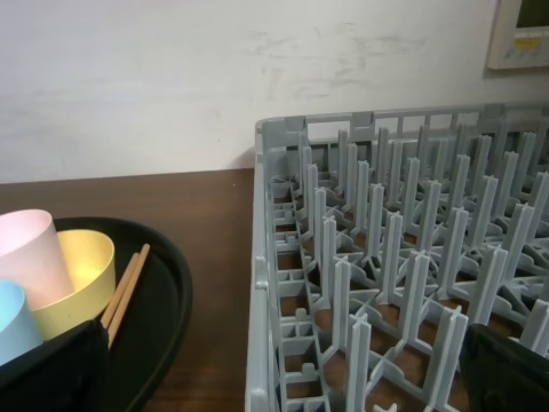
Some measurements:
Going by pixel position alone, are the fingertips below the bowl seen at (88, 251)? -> Yes.
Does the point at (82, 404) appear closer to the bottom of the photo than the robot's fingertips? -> Yes.
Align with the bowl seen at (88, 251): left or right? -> Left.
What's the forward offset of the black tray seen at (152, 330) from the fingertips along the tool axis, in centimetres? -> 17.4 cm.
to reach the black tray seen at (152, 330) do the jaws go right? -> No.
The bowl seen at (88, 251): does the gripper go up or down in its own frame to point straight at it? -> Down.
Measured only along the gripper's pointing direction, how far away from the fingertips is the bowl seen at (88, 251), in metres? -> 0.243 m.
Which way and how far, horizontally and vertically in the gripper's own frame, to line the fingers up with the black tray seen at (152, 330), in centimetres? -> 11.3 cm to the left / 16.0 cm down.
